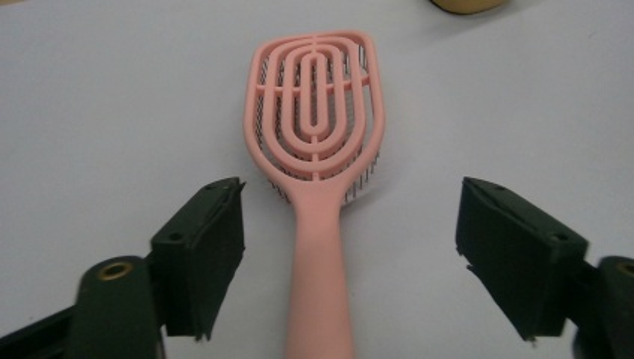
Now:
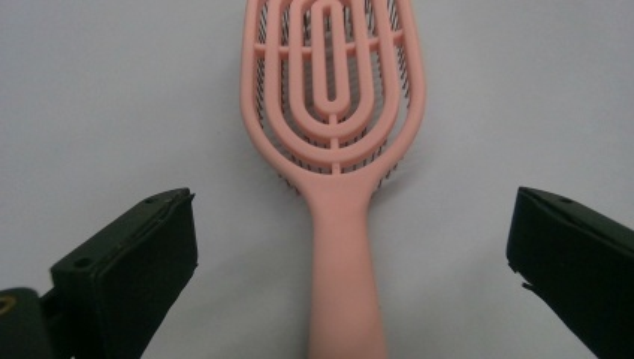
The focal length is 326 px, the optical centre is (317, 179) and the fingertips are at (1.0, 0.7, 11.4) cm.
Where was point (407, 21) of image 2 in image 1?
[372, 67]
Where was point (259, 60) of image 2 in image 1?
[259, 96]
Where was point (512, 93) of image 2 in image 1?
[468, 125]
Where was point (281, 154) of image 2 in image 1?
[274, 166]
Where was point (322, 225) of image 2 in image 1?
[304, 220]
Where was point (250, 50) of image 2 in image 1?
[253, 89]
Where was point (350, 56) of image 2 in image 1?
[329, 93]
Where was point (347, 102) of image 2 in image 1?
[326, 127]
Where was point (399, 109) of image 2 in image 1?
[366, 133]
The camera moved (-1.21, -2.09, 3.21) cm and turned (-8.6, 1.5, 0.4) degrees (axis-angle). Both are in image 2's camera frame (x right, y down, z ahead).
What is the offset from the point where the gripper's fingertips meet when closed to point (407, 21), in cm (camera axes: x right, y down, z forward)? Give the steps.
In image 1: (372, 67)
Lens distortion: small
Without the rotation = (372, 67) rotated by (8.6, -1.5, -0.4) degrees = (366, 9)
Shift in x = 366 - 407 = -41 px
Pixels from centre = 366 - 317 = 49 px
Depth = (focal length · move right - pixels from centre · move ahead) / shift = (326 · (-1.21) - 49 · 3.21) / (-41) = (-394.46 - 157.29) / (-41) = -551.75 / (-41) = 13.5 cm
Right of the camera = (x - centre x) · depth / focal length = (407 - 317) · 13.5 / 326 = 3.7 cm
Down from the camera = (y - centre y) · depth / focal length = (21 - 179) · 13.5 / 326 = -6.5 cm
From the fingertips = (right, down, depth) - fingertips = (3.7, -6.5, 13.5) - (1.0, 0.7, 11.4) = (2.7, -7.2, 2.1) cm
Between the fingers? no
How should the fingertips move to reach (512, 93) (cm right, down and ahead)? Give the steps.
In image 1: (468, 125)
Lens distortion: small
Without the rotation = (468, 125) rotated by (8.6, -1.5, -0.4) degrees = (463, 73)
Shift in x = 463 - 512 = -49 px
Pixels from centre = 463 - 317 = 146 px
Depth = (focal length · move right - pixels from centre · move ahead) / shift = (326 · (-1.21) - 146 · 3.21) / (-49) = (-394.46 - 468.66) / (-49) = -863.12 / (-49) = 17.6 cm
Right of the camera = (x - centre x) · depth / focal length = (512 - 317) · 17.6 / 326 = 10.5 cm
Down from the camera = (y - centre y) · depth / focal length = (93 - 179) · 17.6 / 326 = -4.6 cm
From the fingertips = (right, down, depth) - fingertips = (10.5, -4.6, 17.6) - (1.0, 0.7, 11.4) = (9.5, -5.3, 6.2) cm
Between the fingers? no
